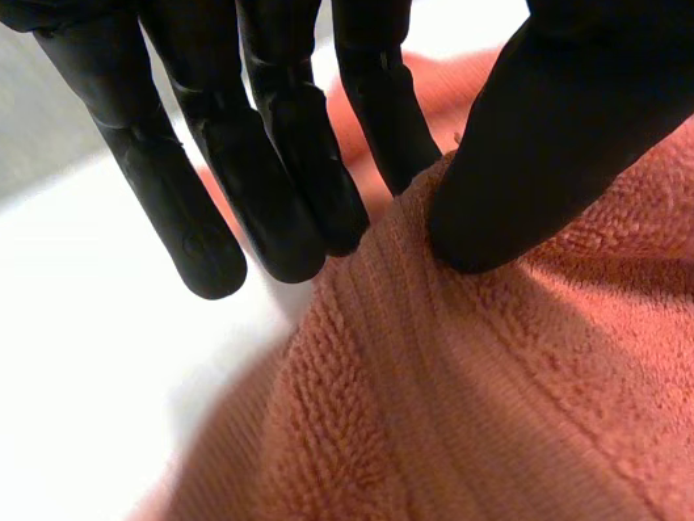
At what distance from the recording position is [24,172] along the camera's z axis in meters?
0.588

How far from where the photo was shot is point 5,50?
0.551 meters

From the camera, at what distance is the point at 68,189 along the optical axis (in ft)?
1.729

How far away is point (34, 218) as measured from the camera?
476 millimetres

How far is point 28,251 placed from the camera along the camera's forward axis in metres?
0.392

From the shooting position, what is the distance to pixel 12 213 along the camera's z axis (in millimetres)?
533

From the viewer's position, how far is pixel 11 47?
1.813 ft

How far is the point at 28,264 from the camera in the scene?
36.5 centimetres

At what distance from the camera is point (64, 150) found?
605mm
